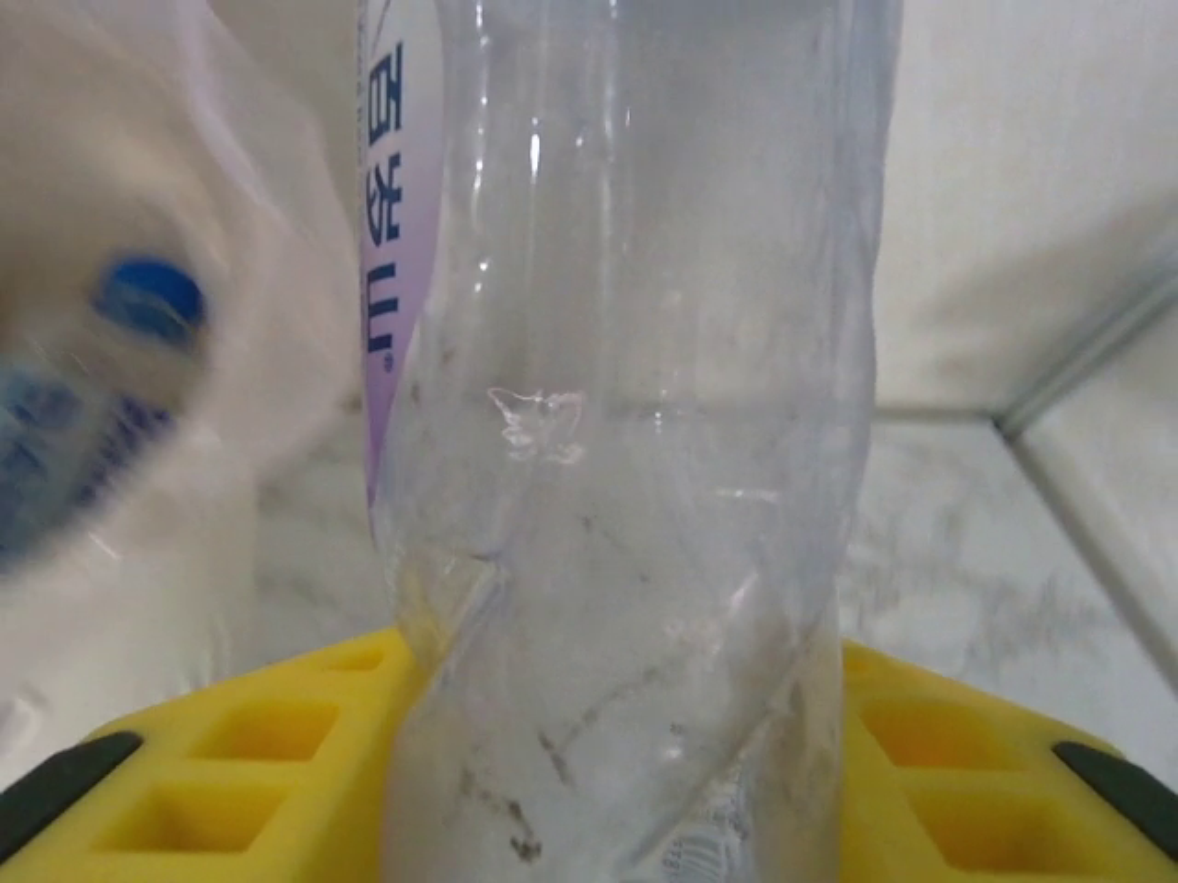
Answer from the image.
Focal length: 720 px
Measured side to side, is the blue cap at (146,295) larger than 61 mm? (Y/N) N
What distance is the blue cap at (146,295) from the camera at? ~253 mm
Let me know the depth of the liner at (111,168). ~250 mm
